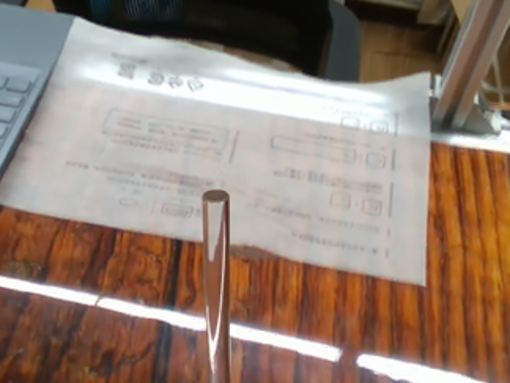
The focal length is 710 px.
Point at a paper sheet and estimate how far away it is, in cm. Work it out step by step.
Location: (169, 122)
Opposite edges: (40, 108), (427, 180)
Size in the image = √((427 - 40)² + (180 - 108)²) = 394 px
Real size ≈ 34.2 cm
Depth = focal length · real size / size in the image = 710 · 34.2 / 394 = 61.6 cm
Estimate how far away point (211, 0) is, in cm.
125.0
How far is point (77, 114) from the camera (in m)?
0.628
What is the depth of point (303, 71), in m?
1.295
